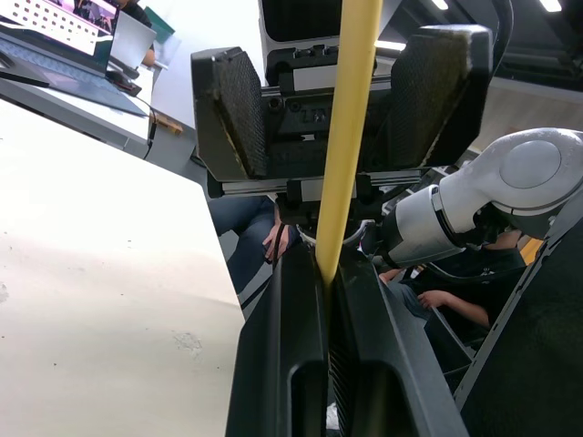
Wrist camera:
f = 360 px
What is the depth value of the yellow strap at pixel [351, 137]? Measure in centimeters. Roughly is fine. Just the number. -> 6
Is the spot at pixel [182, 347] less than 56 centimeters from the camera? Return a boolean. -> True
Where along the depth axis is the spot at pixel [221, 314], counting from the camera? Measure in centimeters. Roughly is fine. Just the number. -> 38
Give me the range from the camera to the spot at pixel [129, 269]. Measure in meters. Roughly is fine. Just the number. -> 0.36
